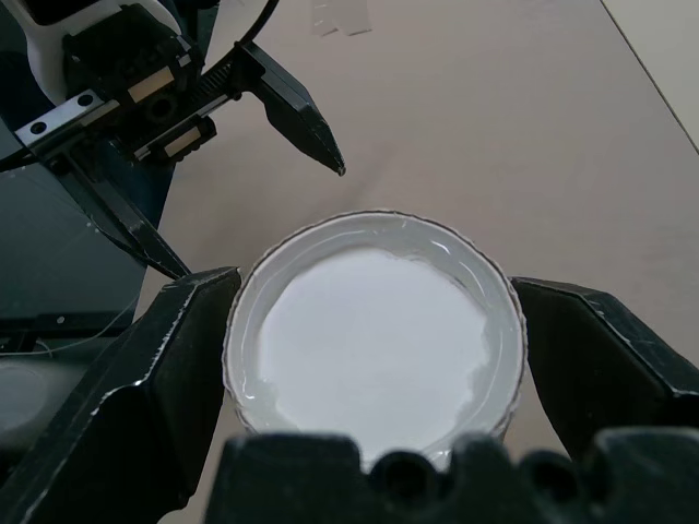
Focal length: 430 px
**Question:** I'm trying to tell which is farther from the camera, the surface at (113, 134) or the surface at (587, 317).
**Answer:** surface at (113, 134)

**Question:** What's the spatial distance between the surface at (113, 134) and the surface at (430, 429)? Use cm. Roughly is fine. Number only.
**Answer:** 16

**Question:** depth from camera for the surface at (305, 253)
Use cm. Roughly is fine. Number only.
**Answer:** 9

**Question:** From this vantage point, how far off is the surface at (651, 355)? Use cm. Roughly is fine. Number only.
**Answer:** 6

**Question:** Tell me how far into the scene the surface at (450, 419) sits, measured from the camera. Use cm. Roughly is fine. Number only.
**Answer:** 7

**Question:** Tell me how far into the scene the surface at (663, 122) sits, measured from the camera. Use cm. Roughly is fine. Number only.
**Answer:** 32

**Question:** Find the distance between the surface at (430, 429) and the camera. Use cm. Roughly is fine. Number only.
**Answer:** 7

